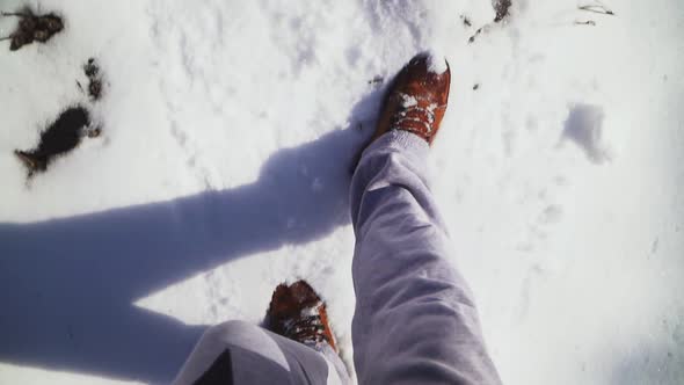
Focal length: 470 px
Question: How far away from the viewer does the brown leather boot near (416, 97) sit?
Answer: It's roughly 0.905 meters from the lens.

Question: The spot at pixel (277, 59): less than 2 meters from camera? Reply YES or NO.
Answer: YES

